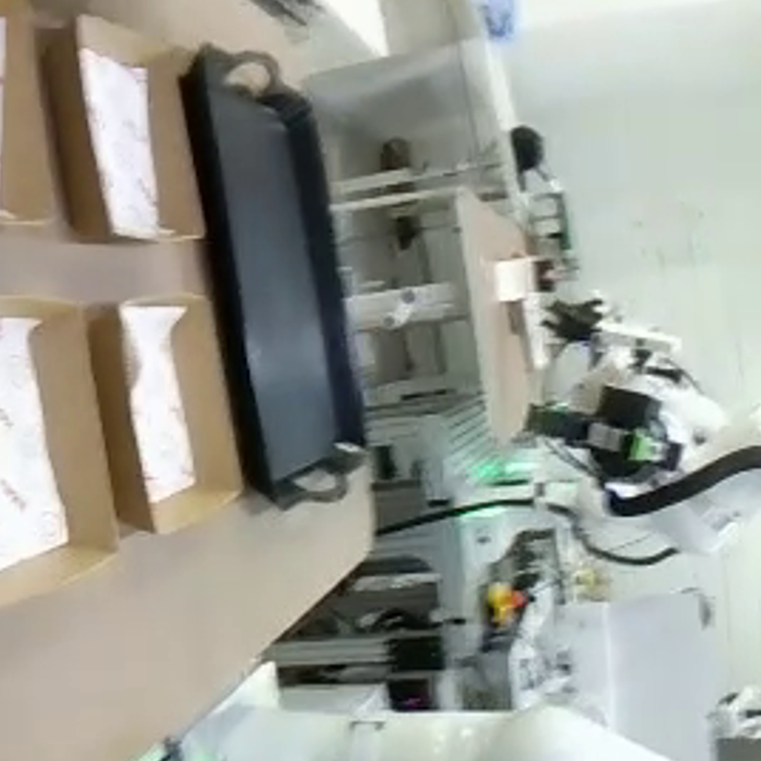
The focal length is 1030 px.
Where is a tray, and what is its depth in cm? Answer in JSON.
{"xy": [271, 239], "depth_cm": 91.0}
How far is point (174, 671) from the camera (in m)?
0.684
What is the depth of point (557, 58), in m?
4.031
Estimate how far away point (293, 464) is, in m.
0.903
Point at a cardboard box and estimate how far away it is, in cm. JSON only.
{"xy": [63, 333], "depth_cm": 55.2}
